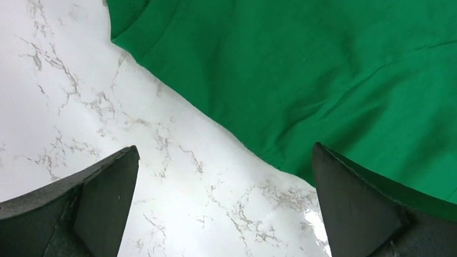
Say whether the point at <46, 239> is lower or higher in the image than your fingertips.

lower

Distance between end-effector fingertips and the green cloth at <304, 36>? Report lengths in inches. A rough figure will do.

4 in

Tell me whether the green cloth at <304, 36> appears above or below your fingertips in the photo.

above

